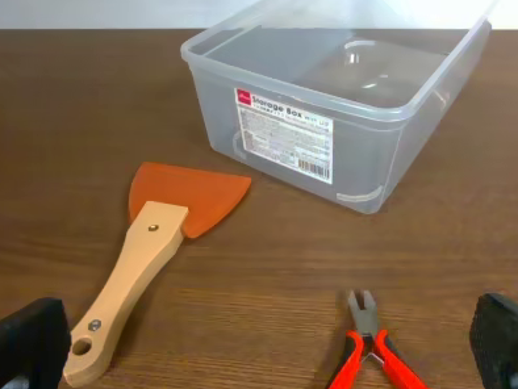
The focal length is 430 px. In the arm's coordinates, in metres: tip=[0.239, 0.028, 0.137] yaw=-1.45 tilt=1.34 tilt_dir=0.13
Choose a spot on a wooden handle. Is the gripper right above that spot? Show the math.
Wooden handle: pixel (154, 237)
Spot straight below the gripper: below the picture
Gap right in the picture: about -0.085 m
Gap up in the picture: about 0.142 m
Picture right, in the arm's axes = (cos(yaw), sin(yaw)) = (cos(-1.45), sin(-1.45)) = (0.121, -0.993)
Picture up, in the arm's axes = (-sin(yaw), cos(yaw)) = (0.993, 0.121)
Move = gap right * picture right + gap up * picture up = -0.085 * (0.121, -0.993) + 0.142 * (0.993, 0.121) = (0.131, 0.102) m
Target = tip + move = (0.239, 0.028) + (0.131, 0.102) = (0.370, 0.130) m
Distance to move = sqrt(0.131^2 + 0.102^2) = 0.166 m
Lined up (within 0.02 m)? 0.166 >= 0.02, so no
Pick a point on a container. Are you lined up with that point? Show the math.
Container: pixel (331, 70)
Spot straight below the gripper: below the picture
Gap right in the picture: about 0.063 m
Gap up in the picture: about 0.401 m
Picture right, in the arm's axes = (cos(yaw), sin(yaw)) = (cos(-1.45), sin(-1.45)) = (0.121, -0.993)
Picture up, in the arm's axes = (-sin(yaw), cos(yaw)) = (0.993, 0.121)
Move = gap right * picture right + gap up * picture up = 0.063 * (0.121, -0.993) + 0.401 * (0.993, 0.121) = (0.406, -0.014) m
Target = tip + move = (0.239, 0.028) + (0.406, -0.014) = (0.645, 0.014) m
Distance to move = sqrt(0.406^2 + (-0.014)^2) = 0.406 m
Lined up (within 0.02 m)? 0.406 >= 0.02, so no
